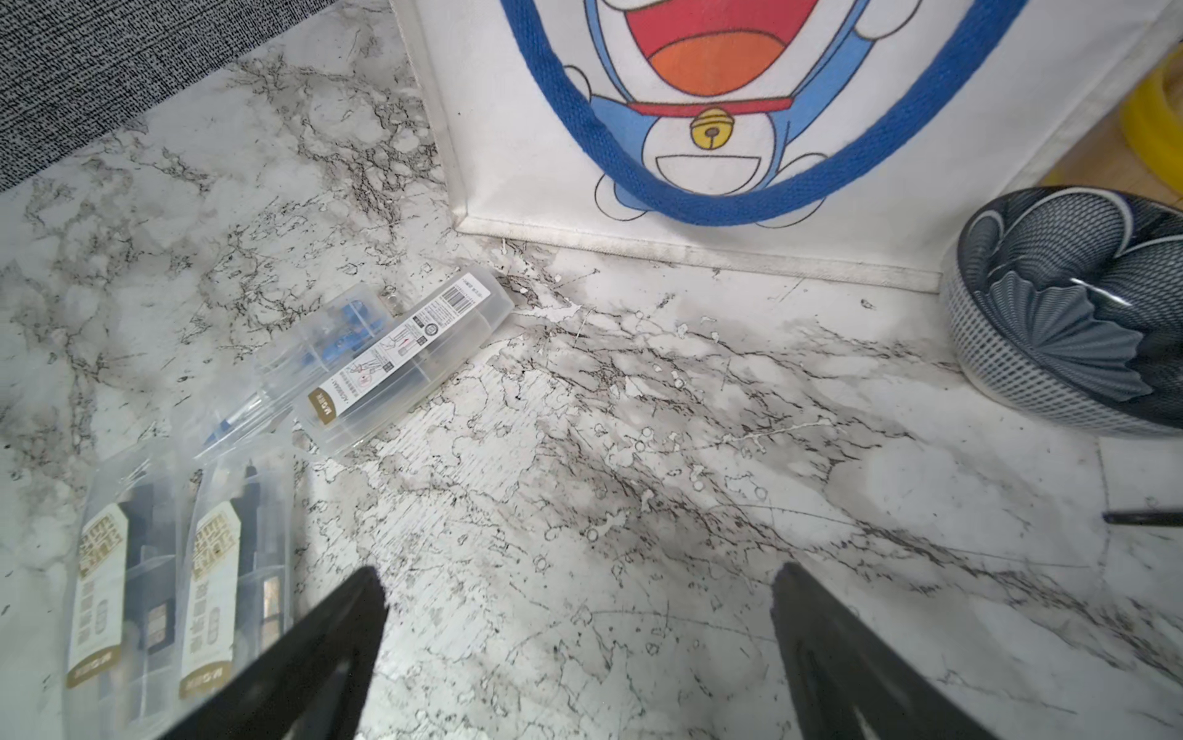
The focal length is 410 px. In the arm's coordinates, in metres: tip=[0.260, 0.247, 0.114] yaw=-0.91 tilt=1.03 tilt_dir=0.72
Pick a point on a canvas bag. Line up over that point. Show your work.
Canvas bag: at (795, 137)
Where the gripper would land: (599, 617)
Offset right in the picture ≈ 0.097 m
Offset up in the picture ≈ 0.175 m
Picture right, in the arm's axes = (cos(yaw), sin(yaw)) = (cos(-0.91), sin(-0.91)) = (0.614, -0.790)
Picture up, in the arm's axes = (-sin(yaw), cos(yaw)) = (0.790, 0.614)
Move = offset right × picture right + offset up × picture up = 0.097 × (0.614, -0.790) + 0.175 × (0.790, 0.614) = (0.198, 0.031) m
Target = tip + move = (0.260, 0.247) + (0.198, 0.031) = (0.458, 0.278) m
Distance to move = √(0.198² + 0.031²) = 0.200 m
Lined up before the move (within 0.02 m)? 0.200 ≥ 0.02, so no
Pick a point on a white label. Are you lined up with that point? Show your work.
White label: at (441, 312)
Where the gripper would land: (599, 617)
Offset right in the picture ≈ -0.090 m
Offset up in the picture ≈ 0.143 m
Picture right, in the arm's axes = (cos(yaw), sin(yaw)) = (cos(-0.91), sin(-0.91)) = (0.614, -0.790)
Picture up, in the arm's axes = (-sin(yaw), cos(yaw)) = (0.790, 0.614)
Move = offset right × picture right + offset up × picture up = -0.090 × (0.614, -0.790) + 0.143 × (0.790, 0.614) = (0.058, 0.159) m
Target = tip + move = (0.260, 0.247) + (0.058, 0.159) = (0.318, 0.406) m
Distance to move = √(0.058² + 0.159²) = 0.169 m
Lined up (within 0.02 m)? 0.169 ≥ 0.02, so no
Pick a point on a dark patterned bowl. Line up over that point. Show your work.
Dark patterned bowl: at (1061, 283)
Where the gripper would land: (599, 617)
Offset right in the picture ≈ 0.237 m
Offset up in the picture ≈ 0.137 m
Picture right, in the arm's axes = (cos(yaw), sin(yaw)) = (cos(-0.91), sin(-0.91)) = (0.614, -0.790)
Picture up, in the arm's axes = (-sin(yaw), cos(yaw)) = (0.790, 0.614)
Move = offset right × picture right + offset up × picture up = 0.237 × (0.614, -0.790) + 0.137 × (0.790, 0.614) = (0.254, -0.103) m
Target = tip + move = (0.260, 0.247) + (0.254, -0.103) = (0.514, 0.144) m
Distance to move = √(0.254² + (-0.103)²) = 0.274 m
Lined up before the move (within 0.02 m)? 0.274 ≥ 0.02, so no
